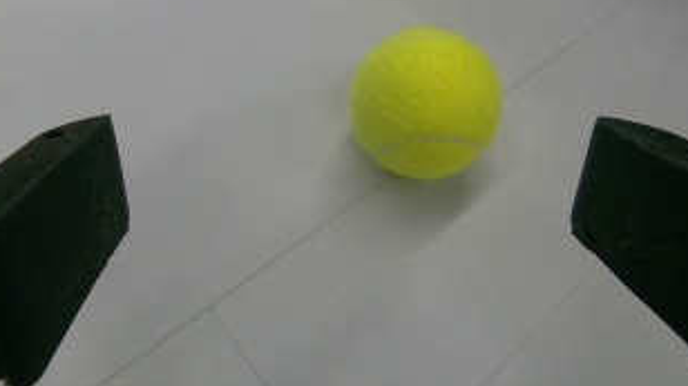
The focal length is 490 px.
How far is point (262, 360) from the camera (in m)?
0.184
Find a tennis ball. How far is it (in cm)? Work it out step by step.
Pixel: (425, 83)
Endpoints: (426, 27), (426, 179)
Size in the image = 179 - 27 = 152 px
True size: about 6.3 cm
Depth = focal length * true size / size in the image = 490 * 6.3 / 152 = 20.3 cm
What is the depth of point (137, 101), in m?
0.248
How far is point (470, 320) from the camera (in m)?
0.198
